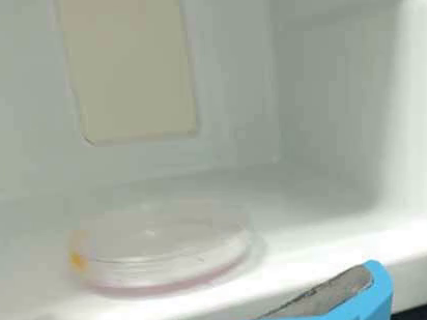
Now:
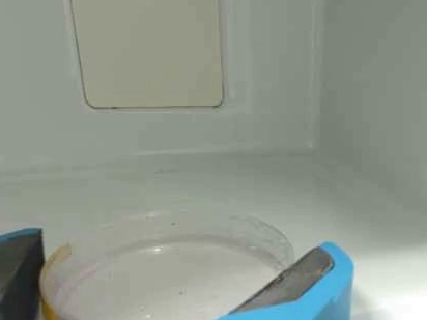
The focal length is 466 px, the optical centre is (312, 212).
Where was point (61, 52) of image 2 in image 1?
[63, 99]
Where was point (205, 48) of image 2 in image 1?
[180, 85]
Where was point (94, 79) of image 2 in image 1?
[91, 118]
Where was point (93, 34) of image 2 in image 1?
[88, 83]
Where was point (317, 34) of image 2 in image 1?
[271, 66]
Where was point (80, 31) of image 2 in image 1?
[77, 81]
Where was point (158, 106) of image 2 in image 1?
[144, 136]
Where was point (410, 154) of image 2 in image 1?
[346, 149]
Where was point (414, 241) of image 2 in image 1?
[350, 211]
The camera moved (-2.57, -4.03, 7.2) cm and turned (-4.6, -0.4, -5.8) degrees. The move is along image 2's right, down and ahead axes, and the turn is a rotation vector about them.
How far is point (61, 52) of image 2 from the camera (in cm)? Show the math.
Match in image 1: (63, 99)
Lens distortion: small
Without the rotation = (63, 99) rotated by (4.6, 0.4, 5.8) degrees = (76, 34)
Shift in y = 34 - 52 = -18 px
Pixels from centre = 34 - 212 = -178 px
Depth = (focal length × move down - pixels from centre × move ahead) / shift = (466 × (-4.03) - (-178) × 7.2) / (-18) = (-1877.98 - (-1281.6)) / (-18) = -596.38 / (-18) = 33.1 cm
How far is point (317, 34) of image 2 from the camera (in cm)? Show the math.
Match in image 1: (271, 66)
Lens distortion: small
Without the rotation = (271, 66) rotated by (4.6, 0.4, 5.8) degrees = (290, 21)
Shift in x = 290 - 317 = -27 px
Pixels from centre = 290 - 312 = -22 px
Depth = (focal length × move right - pixels from centre × move ahead) / shift = (466 × (-2.57) - (-22) × 7.2) / (-27) = (-1197.62 - (-158.4)) / (-27) = -1039.22 / (-27) = 38.5 cm
